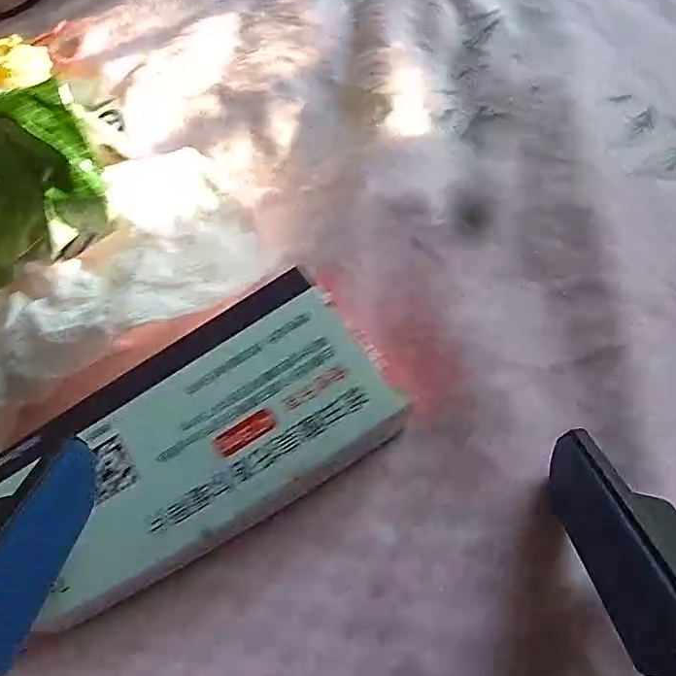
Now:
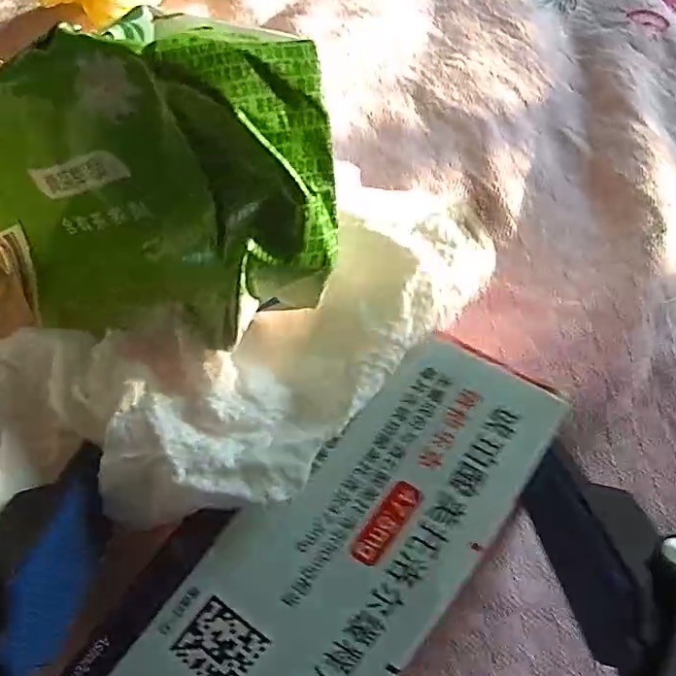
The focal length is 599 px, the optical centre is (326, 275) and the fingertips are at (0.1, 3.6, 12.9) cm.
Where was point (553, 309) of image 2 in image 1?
[302, 193]
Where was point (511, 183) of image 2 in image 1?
[282, 125]
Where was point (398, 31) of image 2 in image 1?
[210, 53]
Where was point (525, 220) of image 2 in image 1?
[291, 146]
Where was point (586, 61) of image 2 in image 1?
[358, 20]
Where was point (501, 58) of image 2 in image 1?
[284, 44]
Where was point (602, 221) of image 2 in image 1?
[347, 124]
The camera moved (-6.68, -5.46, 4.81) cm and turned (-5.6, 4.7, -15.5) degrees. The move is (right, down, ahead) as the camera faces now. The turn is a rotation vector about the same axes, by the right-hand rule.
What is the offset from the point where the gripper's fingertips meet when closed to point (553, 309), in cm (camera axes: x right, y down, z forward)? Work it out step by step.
In image 1: (302, 193)
Lens distortion: small
With the camera's turn undone = (302, 193) rotated by (5.6, -4.7, 15.5) degrees = (284, 122)
Parallax in x = 284 − 553 = -269 px
Pixels from centre = 284 − 326 = -42 px
Depth = (focal length × move right − pixels from centre × move ahead) / parallax = (599 × (-6.68) − (-42) × 4.81) / (-269) = (-4001.32 − (-202.02)) / (-269) = -3799.3 / (-269) = 14.1 cm
Right of the camera ≈ 5.6 cm
Down from the camera ≈ 0.9 cm
Offset = (right, down, depth) − fingertips = (5.6, 0.9, 14.1) − (0.1, 3.6, 12.9) = (5.5, -2.7, 1.2) cm
Between the fingers? no
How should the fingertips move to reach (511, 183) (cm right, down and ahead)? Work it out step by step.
In image 1: (282, 125)
Lens distortion: small
With the camera's turn undone = (282, 125) rotated by (5.6, -4.7, 15.5) degrees = (282, 47)
Parallax in x = 282 − 511 = -229 px
Pixels from centre = 282 − 326 = -44 px
Depth = (focal length × move right − pixels from centre × move ahead) / parallax = (599 × (-6.68) − (-44) × 4.81) / (-229) = (-4001.32 − (-211.64)) / (-229) = -3789.68 / (-229) = 16.5 cm
Right of the camera ≈ 5.3 cm
Down from the camera ≈ -2.7 cm
Offset = (right, down, depth) − fingertips = (5.3, -2.7, 16.5) − (0.1, 3.6, 12.9) = (5.2, -6.3, 3.6) cm
Between the fingers? no
